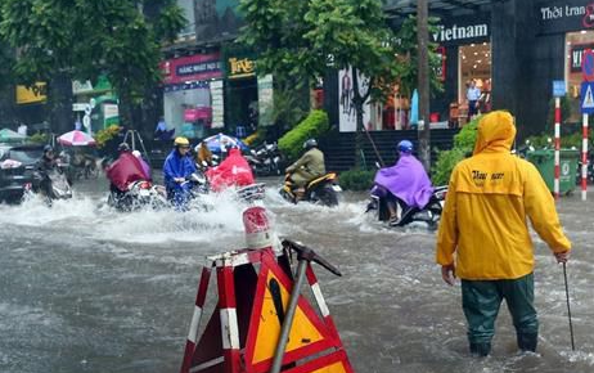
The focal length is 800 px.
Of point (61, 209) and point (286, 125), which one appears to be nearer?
point (61, 209)

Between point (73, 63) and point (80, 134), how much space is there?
240 cm

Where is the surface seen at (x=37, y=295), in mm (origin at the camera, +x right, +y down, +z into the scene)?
(-2692, 1129, 8218)

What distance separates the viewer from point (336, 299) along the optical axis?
760 centimetres

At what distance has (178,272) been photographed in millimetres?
9301

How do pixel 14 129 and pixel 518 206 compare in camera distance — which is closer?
pixel 518 206

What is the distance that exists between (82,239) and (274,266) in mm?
9691

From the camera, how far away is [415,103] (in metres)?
24.3

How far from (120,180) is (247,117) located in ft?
56.4

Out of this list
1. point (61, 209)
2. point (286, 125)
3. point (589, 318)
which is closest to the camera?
point (589, 318)

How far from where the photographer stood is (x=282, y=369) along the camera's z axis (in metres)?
3.35

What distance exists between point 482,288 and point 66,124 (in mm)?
36847

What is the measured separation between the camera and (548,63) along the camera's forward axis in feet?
76.1

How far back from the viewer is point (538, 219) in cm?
507

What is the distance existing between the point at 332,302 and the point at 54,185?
12.4 meters

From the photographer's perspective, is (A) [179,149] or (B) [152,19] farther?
(B) [152,19]

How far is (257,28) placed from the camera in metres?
20.6

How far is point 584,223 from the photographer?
41.6 ft

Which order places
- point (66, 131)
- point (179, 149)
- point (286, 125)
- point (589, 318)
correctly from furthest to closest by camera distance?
point (66, 131)
point (286, 125)
point (179, 149)
point (589, 318)

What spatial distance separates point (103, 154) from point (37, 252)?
2283 cm

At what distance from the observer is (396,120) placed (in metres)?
26.6

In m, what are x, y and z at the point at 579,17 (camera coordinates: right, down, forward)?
(7.72, -4.61, 22.38)

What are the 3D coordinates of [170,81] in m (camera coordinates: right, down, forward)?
(-5.30, -4.36, 33.58)
